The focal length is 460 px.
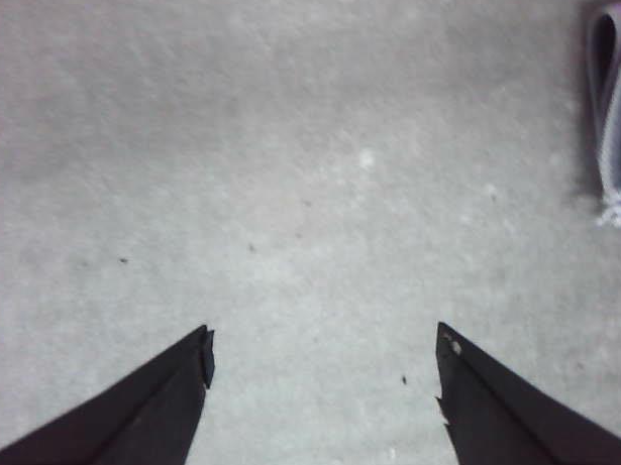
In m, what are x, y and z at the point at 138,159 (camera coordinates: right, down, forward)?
(-0.098, -0.042, 0.266)

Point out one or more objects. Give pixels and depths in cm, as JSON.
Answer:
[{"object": "cloth", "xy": [614, 119], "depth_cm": 26.1}]

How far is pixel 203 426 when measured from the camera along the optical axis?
0.29 m

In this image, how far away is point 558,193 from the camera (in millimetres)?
277

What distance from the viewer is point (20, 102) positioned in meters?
0.26

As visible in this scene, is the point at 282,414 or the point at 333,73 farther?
the point at 282,414

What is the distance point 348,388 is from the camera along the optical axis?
28.7cm

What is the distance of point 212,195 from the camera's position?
0.885 feet

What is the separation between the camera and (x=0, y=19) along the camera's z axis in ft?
0.83

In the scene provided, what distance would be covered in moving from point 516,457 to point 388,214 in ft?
0.65

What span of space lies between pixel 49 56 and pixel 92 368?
0.590ft

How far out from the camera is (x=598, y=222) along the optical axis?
0.28 meters

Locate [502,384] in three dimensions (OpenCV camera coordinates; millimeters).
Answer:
(40, 31, 94)

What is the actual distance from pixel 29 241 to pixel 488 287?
0.27 meters

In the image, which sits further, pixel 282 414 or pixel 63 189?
pixel 282 414

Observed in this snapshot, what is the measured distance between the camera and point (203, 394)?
117 mm

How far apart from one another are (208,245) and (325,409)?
125 millimetres
